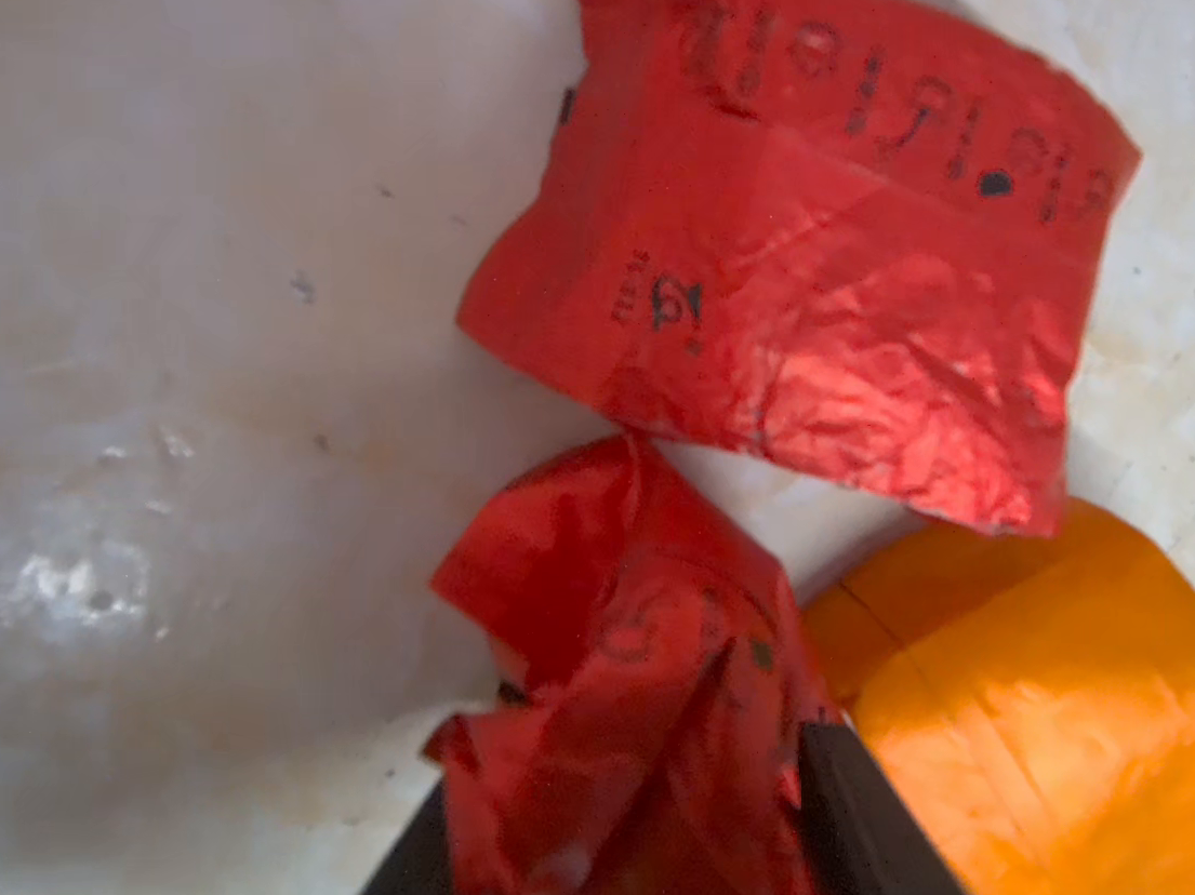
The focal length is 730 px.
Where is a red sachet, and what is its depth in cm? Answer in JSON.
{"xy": [793, 267], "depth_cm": 8.4}
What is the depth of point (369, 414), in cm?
9.7
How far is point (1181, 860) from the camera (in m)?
0.125
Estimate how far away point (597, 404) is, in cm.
8.7
